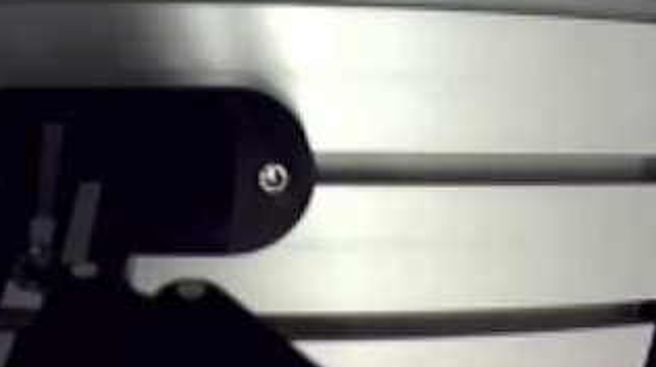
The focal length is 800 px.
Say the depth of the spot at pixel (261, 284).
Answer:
233mm
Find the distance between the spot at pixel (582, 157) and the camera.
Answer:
243mm
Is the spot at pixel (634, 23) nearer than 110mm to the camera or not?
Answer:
No
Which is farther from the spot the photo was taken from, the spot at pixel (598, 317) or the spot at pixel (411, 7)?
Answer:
The spot at pixel (598, 317)
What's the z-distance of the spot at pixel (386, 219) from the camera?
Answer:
232mm
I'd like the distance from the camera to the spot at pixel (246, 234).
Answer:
208mm
